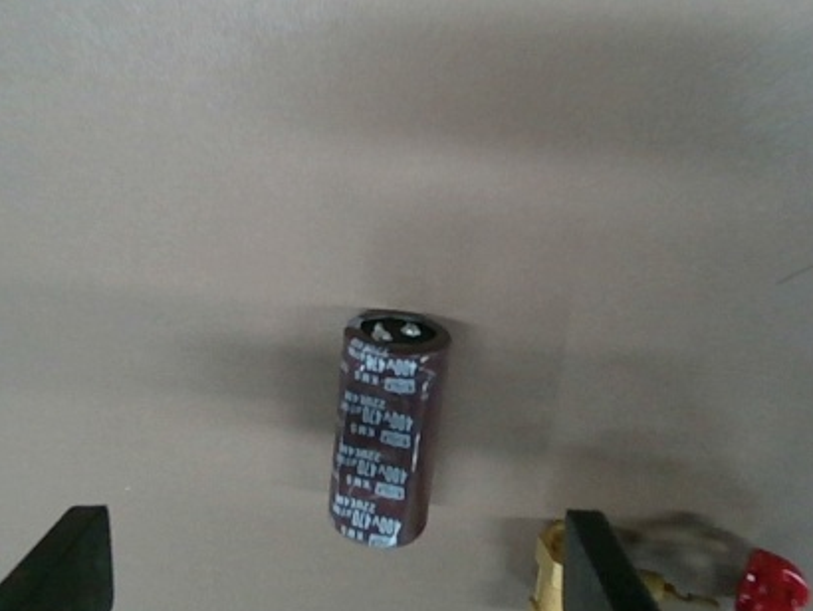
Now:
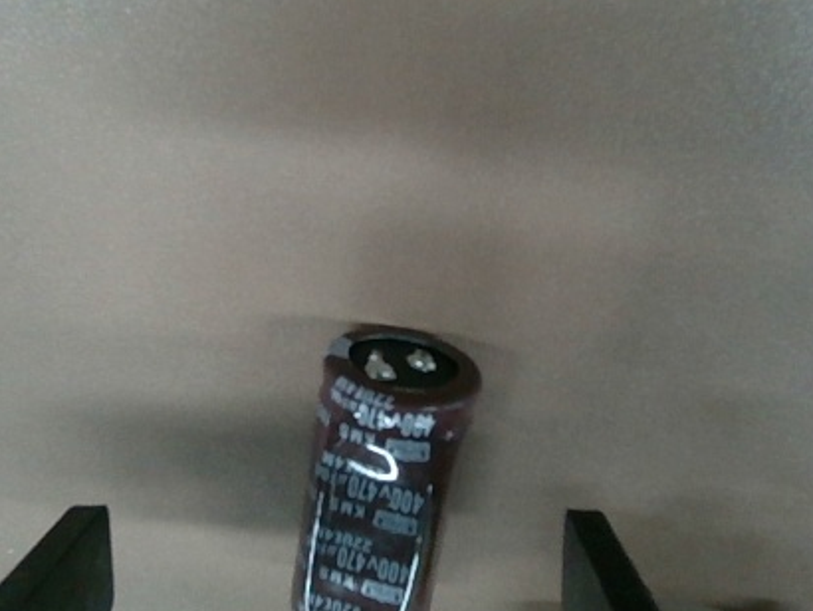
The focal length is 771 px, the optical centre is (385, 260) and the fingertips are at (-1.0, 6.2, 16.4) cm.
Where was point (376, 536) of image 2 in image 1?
[383, 449]
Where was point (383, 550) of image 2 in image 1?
[388, 459]
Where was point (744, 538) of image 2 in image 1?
[663, 464]
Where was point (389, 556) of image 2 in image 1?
[393, 464]
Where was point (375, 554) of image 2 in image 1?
[383, 463]
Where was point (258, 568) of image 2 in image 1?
[298, 472]
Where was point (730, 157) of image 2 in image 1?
[654, 168]
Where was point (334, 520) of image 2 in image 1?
[353, 440]
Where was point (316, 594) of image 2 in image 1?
[344, 496]
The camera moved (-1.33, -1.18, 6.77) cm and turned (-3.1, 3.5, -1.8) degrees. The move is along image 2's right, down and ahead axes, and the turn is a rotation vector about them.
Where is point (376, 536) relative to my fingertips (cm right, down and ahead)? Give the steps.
Match in image 1: (383, 449)
Lens distortion: small
With the camera's turn undone = (383, 449) rotated by (3.1, -3.5, 1.8) degrees = (331, 405)
Shift in y = 405 - 536 = -131 px
Pixels from centre = 405 - 260 = 145 px
Depth = (focal length * move down - pixels from centre * move ahead) / shift = (771 * (-1.18) - 145 * 6.77) / (-131) = (-909.78 - 981.65) / (-131) = -1891.43 / (-131) = 14.4 cm
Right of the camera = (x - centre x) * depth / focal length = (376 - 385) * 14.4 / 771 = -0.2 cm
Down from the camera = (y - centre y) * depth / focal length = (536 - 260) * 14.4 / 771 = 5.2 cm
Offset = (right, down, depth) - fingertips = (-0.2, 5.2, 14.4) - (-1.0, 6.2, 16.4) = (0.8, -1.0, -2.0) cm
If I closed now, would that point be between the fingertips? maybe
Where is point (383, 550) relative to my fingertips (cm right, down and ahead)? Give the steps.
Match in image 1: (388, 459)
Lens distortion: small
With the camera's turn undone = (388, 459) rotated by (3.1, -3.5, 1.8) degrees = (336, 415)
Shift in y = 415 - 550 = -135 px
Pixels from centre = 415 - 260 = 155 px
Depth = (focal length * move down - pixels from centre * move ahead) / shift = (771 * (-1.18) - 155 * 6.77) / (-135) = (-909.78 - 1049.35) / (-135) = -1959.13 / (-135) = 14.5 cm
Right of the camera = (x - centre x) * depth / focal length = (383 - 385) * 14.5 / 771 = 0.0 cm
Down from the camera = (y - centre y) * depth / focal length = (550 - 260) * 14.5 / 771 = 5.5 cm
Offset = (right, down, depth) - fingertips = (0.0, 5.5, 14.5) - (-1.0, 6.2, 16.4) = (1.0, -0.7, -1.9) cm
If I closed now, would that point be between the fingertips? yes
